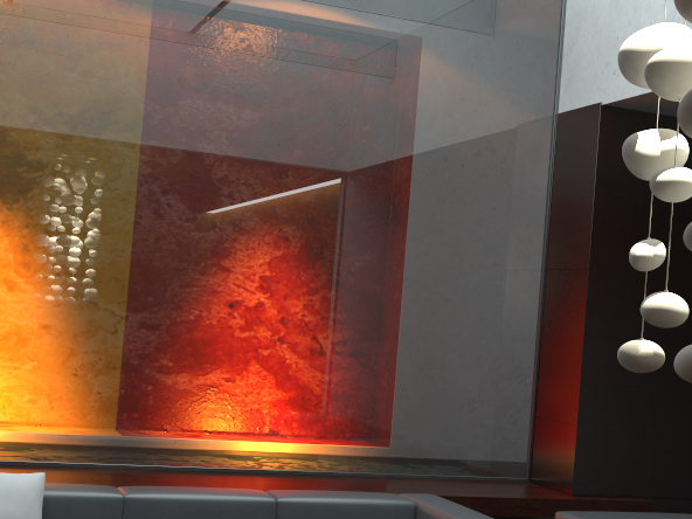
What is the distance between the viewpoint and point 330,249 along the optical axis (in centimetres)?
633

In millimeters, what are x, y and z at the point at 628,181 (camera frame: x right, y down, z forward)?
(1739, -479, 6594)

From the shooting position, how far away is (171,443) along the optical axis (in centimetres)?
591

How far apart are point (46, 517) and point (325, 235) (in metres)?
2.50

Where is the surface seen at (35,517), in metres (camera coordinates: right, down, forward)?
(-1.36, 1.13, 4.45)

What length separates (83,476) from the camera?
5430mm

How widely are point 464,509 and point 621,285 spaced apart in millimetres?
2086

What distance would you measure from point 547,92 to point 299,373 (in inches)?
98.1

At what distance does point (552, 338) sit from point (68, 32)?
353cm

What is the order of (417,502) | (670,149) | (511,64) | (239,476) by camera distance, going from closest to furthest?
1. (670,149)
2. (417,502)
3. (239,476)
4. (511,64)

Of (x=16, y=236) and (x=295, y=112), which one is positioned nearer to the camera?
(x=16, y=236)

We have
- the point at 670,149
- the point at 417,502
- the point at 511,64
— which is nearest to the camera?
the point at 670,149

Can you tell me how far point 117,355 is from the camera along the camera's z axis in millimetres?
5804

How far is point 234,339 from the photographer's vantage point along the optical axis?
6075mm

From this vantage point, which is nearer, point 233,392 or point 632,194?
point 233,392

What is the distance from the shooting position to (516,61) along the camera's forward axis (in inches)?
270

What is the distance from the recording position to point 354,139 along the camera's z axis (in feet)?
21.0

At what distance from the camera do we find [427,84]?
661cm

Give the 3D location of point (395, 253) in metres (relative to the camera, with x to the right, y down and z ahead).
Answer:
(0.31, -0.04, 6.50)

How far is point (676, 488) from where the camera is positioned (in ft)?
21.9

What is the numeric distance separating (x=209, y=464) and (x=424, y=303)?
1685mm

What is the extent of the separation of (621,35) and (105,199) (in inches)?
128

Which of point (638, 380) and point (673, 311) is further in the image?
point (638, 380)
